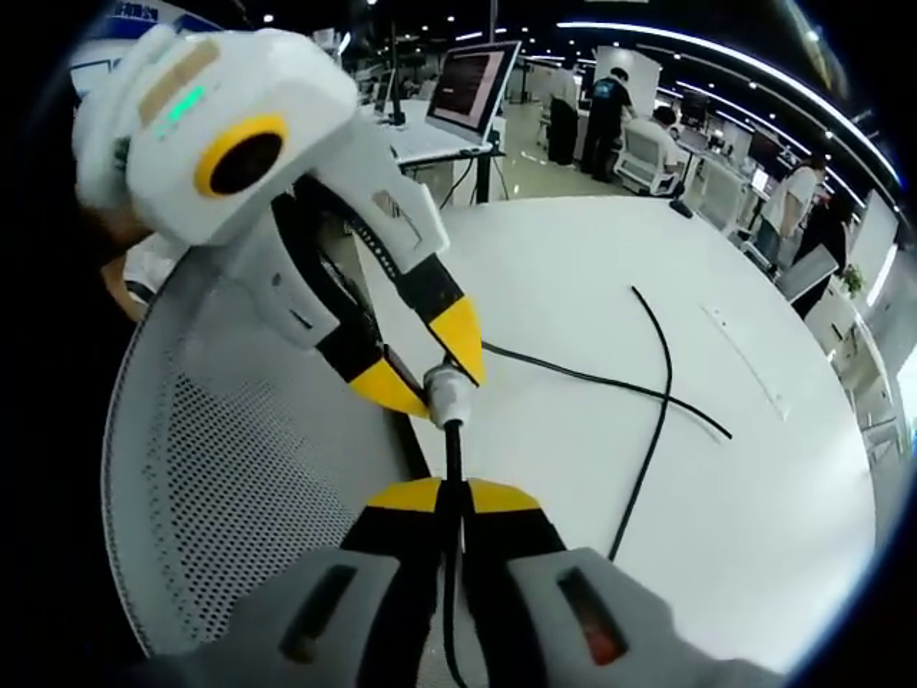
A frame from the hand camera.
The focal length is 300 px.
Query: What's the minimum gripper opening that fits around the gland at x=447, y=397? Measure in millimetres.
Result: Approximately 23 mm.
